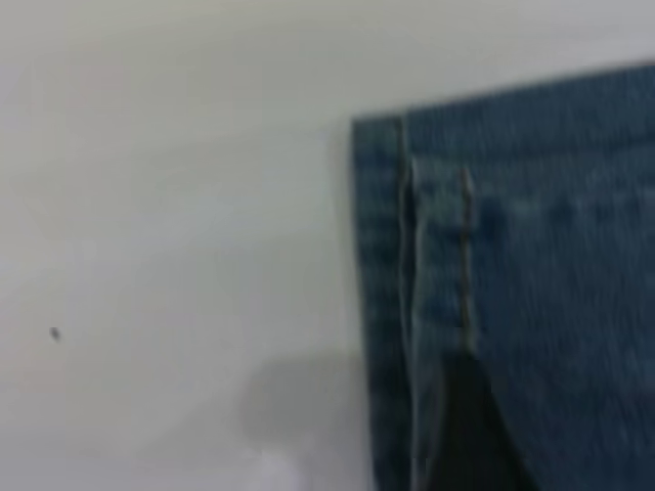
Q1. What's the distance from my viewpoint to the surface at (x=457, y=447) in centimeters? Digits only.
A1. 9.1

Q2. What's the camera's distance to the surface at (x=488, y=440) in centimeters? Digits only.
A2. 9.3

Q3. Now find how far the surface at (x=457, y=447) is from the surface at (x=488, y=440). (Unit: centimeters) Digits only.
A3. 0.5

